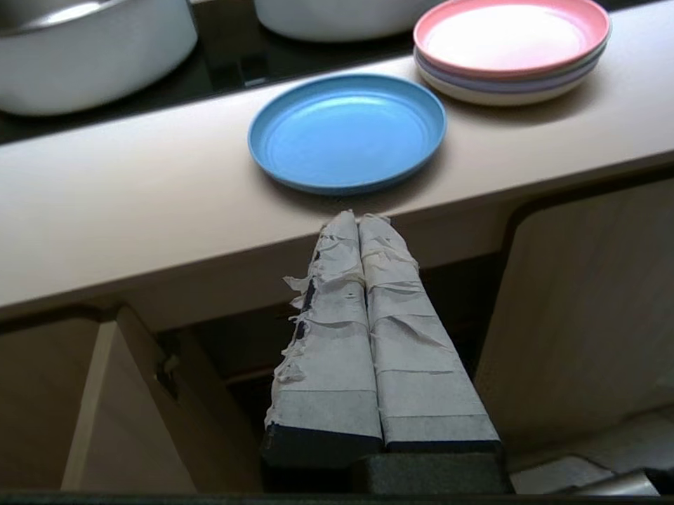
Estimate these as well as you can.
> Along the viewing direction, how far away is the spot at pixel (x=228, y=188)?
0.448m
> What is the distance between the camera and the spot at pixel (x=130, y=339)?
0.417m
> Can you see the cabinet door? Answer yes or no.
yes
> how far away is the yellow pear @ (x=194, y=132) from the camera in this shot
not in this picture
> Give the pixel coordinates of any dish.
(x=347, y=132)
